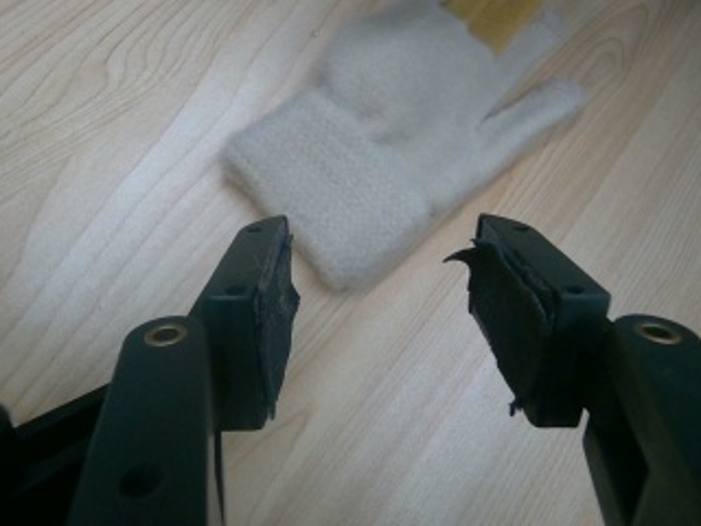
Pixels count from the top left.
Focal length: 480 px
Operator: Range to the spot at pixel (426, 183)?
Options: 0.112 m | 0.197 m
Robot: 0.197 m
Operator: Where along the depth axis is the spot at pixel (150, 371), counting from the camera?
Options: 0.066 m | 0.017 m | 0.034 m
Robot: 0.066 m
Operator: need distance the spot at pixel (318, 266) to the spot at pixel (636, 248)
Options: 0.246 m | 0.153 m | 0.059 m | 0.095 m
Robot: 0.153 m
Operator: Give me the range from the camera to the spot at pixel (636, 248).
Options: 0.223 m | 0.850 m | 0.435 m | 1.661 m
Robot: 0.223 m
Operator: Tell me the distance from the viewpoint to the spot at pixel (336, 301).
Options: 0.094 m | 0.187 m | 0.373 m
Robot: 0.187 m
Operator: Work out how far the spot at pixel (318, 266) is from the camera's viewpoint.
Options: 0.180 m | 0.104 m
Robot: 0.180 m
